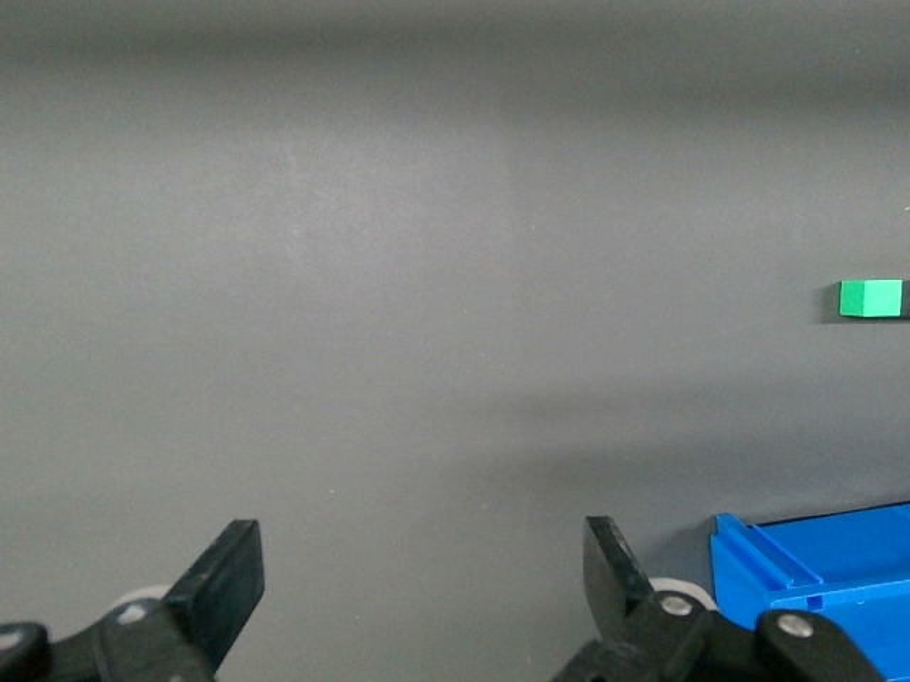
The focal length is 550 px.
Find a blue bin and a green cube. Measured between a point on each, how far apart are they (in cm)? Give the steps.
Blue bin: at (839, 567), depth ≈ 47.8 cm
Green cube: at (863, 297), depth ≈ 53.8 cm
Gap in the image plane ≈ 25.1 cm
Depth gap = 53.8 - 47.8 = 6.0 cm
Total distance = √(gap in the image plane² + depth gap²) = √(25.1² + 6.0²) = 25.8 cm
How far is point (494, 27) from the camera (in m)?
0.52
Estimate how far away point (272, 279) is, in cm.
54.9
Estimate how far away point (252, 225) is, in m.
0.54
